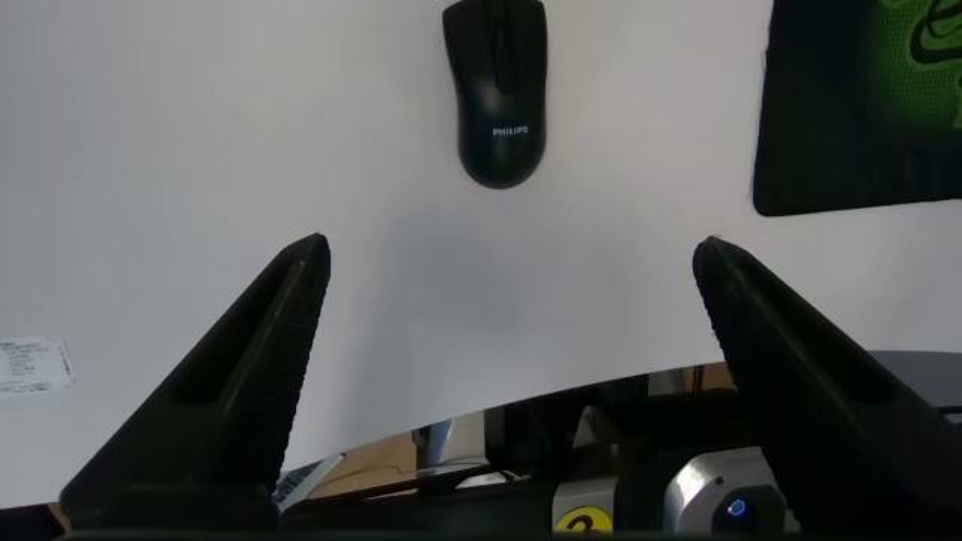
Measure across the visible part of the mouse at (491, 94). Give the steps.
Actual span ≈ 5.1 cm
Edges: (456, 94), (544, 94)
Apparent span = 544 - 456 = 88 px
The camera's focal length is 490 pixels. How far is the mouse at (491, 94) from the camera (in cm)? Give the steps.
Depth = focal length * actual span / apparent span = 490 * 5.1 / 88 = 28.4 cm
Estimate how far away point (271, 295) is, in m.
0.097
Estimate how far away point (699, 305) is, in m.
0.367
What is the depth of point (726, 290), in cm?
10.5
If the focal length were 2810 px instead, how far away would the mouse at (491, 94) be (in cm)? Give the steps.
Depth = focal length * actual span / apparent span = 2810 * 5.1 / 88 = 162.9 cm
